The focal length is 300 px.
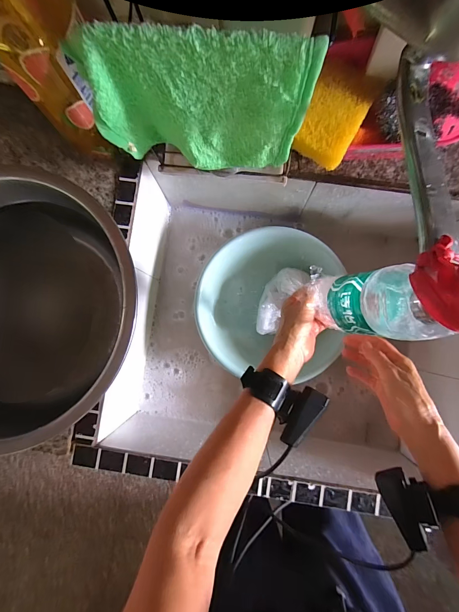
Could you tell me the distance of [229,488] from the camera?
0.971ft

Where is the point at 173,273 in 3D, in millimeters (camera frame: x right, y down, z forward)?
(-126, -73, 670)

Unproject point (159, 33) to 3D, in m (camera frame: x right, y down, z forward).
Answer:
(-0.053, -0.207, 0.228)

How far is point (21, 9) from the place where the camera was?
323 mm

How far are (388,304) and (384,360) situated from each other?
19.1 centimetres

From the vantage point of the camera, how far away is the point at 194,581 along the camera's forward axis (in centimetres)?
23.0

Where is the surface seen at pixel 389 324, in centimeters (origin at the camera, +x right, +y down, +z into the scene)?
(12.0, 1.4, 22.4)

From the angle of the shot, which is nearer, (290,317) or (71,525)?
(290,317)

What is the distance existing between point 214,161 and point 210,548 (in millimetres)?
413

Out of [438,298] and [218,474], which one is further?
[218,474]

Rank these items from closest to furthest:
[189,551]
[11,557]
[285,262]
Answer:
[189,551] < [285,262] < [11,557]

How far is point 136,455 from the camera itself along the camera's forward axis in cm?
46.7

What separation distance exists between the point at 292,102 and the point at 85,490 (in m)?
1.353

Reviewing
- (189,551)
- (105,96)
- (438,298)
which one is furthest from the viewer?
(105,96)

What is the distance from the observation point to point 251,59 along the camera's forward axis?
238 millimetres

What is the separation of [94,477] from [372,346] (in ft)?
3.839

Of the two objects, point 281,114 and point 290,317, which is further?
point 290,317

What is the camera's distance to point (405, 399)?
0.345 metres

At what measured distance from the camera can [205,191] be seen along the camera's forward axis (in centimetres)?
59.2

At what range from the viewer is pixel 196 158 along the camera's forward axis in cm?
36.5

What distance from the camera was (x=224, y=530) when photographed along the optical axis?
11.36 inches

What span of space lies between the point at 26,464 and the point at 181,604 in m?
1.222

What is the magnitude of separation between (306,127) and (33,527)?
59.38 inches
